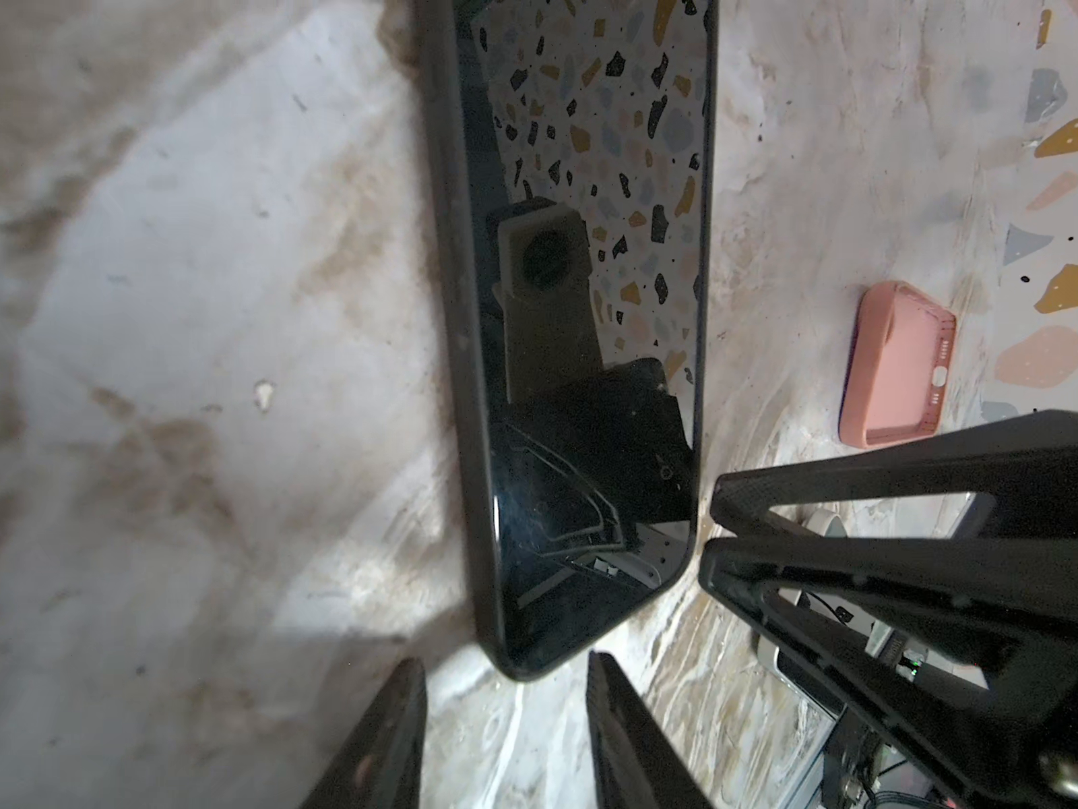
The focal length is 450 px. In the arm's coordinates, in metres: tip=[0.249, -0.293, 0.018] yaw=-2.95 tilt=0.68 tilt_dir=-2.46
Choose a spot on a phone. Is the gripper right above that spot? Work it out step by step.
Phone: at (568, 91)
Spot straight below the gripper: (467, 655)
Gap right in the image ≈ 0.017 m
Gap up in the image ≈ 0.111 m
Image right, in the arm's axes = (cos(yaw), sin(yaw)) = (cos(-2.95), sin(-2.95)) = (-0.982, -0.190)
Image up, in the arm's axes = (-sin(yaw), cos(yaw)) = (0.190, -0.982)
Move = gap right × image right + gap up × image up = 0.017 × (-0.982, -0.190) + 0.111 × (0.190, -0.982) = (0.004, -0.112) m
Target = tip + move = (0.249, -0.293) + (0.004, -0.112) = (0.253, -0.405) m
Length of the move = √(0.004² + (-0.112)²) = 0.112 m
Lined up (within 0.02 m)? 0.112 ≥ 0.02, so no
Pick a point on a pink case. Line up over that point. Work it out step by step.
Pink case: at (905, 330)
Spot straight below the gripper: (467, 655)
Gap right in the image ≈ 0.279 m
Gap up in the image ≈ 0.073 m
Image right, in the arm's axes = (cos(yaw), sin(yaw)) = (cos(-2.95), sin(-2.95)) = (-0.982, -0.190)
Image up, in the arm's axes = (-sin(yaw), cos(yaw)) = (0.190, -0.982)
Move = gap right × image right + gap up × image up = 0.279 × (-0.982, -0.190) + 0.073 × (0.190, -0.982) = (-0.260, -0.125) m
Target = tip + move = (0.249, -0.293) + (-0.260, -0.125) = (-0.011, -0.418) m
Length of the move = √((-0.260)² + (-0.125)²) = 0.288 m
Lined up before moving (within 0.02 m)? 0.288 ≥ 0.02, so no
